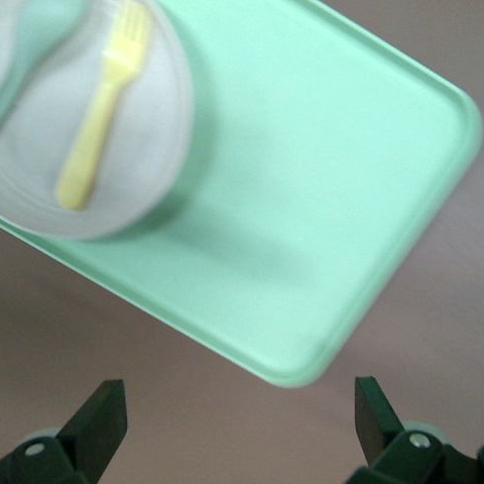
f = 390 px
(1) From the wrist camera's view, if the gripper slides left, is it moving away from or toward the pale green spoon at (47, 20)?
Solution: Toward.
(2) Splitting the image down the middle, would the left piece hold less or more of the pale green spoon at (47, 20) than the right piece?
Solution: More.
